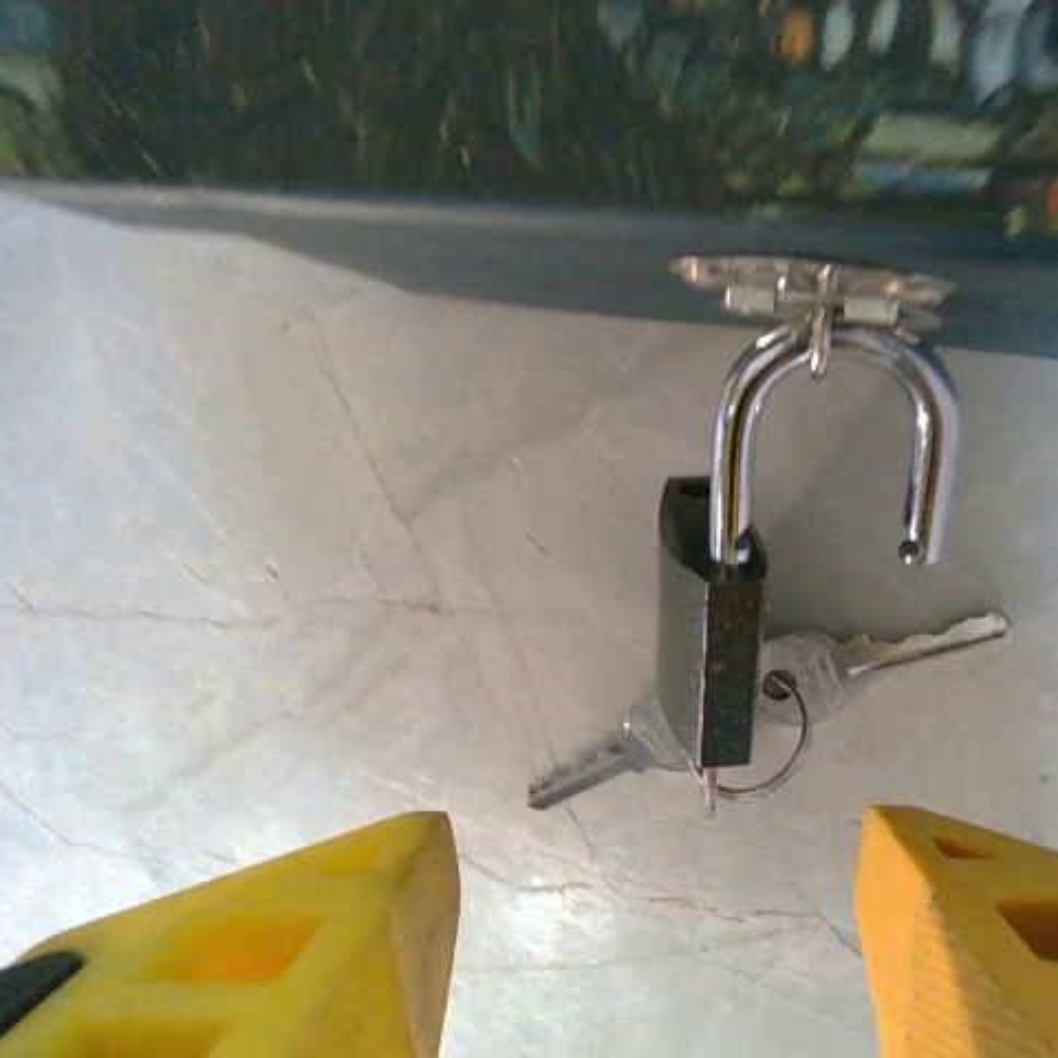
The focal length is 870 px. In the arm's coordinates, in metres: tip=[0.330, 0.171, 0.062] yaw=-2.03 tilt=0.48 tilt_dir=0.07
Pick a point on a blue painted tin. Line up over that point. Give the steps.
Blue painted tin: pixel (607, 89)
Where the gripper would land: (694, 791)
Gap right in the image ≈ 0.004 m
Gap up in the image ≈ 0.068 m
Image right, in the arm's axes = (cos(yaw), sin(yaw)) = (cos(-2.03), sin(-2.03)) = (-0.443, -0.896)
Image up, in the arm's axes = (-sin(yaw), cos(yaw)) = (0.896, -0.443)
Move = gap right * image right + gap up * image up = 0.004 * (-0.443, -0.896) + 0.068 * (0.896, -0.443) = (0.059, -0.034) m
New position = tip + move = (0.330, 0.171) + (0.059, -0.034) = (0.389, 0.137) m
Length of the move = sqrt(0.059^2 + (-0.034)^2) = 0.068 m
Lined up already (within 0.02 m)? 0.068 >= 0.02, so no
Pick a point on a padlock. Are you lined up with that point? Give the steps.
Padlock: pixel (710, 640)
Where the gripper would land: (694, 791)
Gap right in the image ≈ 0.004 m
Gap up in the image ≈ 0.022 m
Image right, in the arm's axes = (cos(yaw), sin(yaw)) = (cos(-2.03), sin(-2.03)) = (-0.443, -0.896)
Image up, in the arm's axes = (-sin(yaw), cos(yaw)) = (0.896, -0.443)
Move = gap right * image right + gap up * image up = 0.004 * (-0.443, -0.896) + 0.022 * (0.896, -0.443) = (0.018, -0.013) m
New position = tip + move = (0.330, 0.171) + (0.018, -0.013) = (0.348, 0.158) m
Length of the move = sqrt(0.018^2 + (-0.013)^2) = 0.022 m
Lined up (within 0.02 m)? 0.022 >= 0.02, so no
